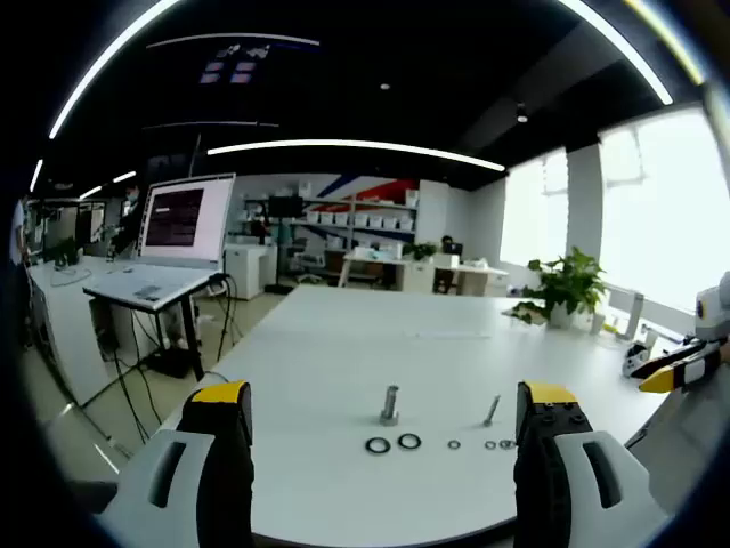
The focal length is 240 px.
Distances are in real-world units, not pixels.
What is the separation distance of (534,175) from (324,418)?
425.7 cm

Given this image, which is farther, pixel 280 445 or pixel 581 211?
pixel 581 211

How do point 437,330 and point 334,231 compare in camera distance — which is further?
point 334,231

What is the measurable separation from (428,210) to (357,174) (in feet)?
6.386

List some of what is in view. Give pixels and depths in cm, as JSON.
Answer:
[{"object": "potted plant", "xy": [567, 289], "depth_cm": 76.3}, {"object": "threaded stud", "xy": [390, 404], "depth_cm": 33.3}, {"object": "smooth white counter", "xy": [376, 331], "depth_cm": 72.7}]

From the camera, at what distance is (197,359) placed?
0.598 m

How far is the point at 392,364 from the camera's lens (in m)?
0.535

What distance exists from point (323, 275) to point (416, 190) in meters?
2.991

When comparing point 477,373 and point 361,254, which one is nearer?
point 477,373

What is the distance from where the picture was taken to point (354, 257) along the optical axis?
3263mm

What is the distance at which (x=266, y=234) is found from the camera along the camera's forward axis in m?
4.250

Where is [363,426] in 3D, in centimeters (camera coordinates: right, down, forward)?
(-2.5, 23.2, 32.6)

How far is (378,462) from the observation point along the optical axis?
253mm

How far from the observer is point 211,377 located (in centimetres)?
36.2

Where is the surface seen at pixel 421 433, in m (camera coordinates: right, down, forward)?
(0.066, 0.242, 0.315)

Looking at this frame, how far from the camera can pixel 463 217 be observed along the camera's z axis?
18.398ft

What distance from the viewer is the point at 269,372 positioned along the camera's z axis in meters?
0.431

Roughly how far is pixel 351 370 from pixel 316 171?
5.856m
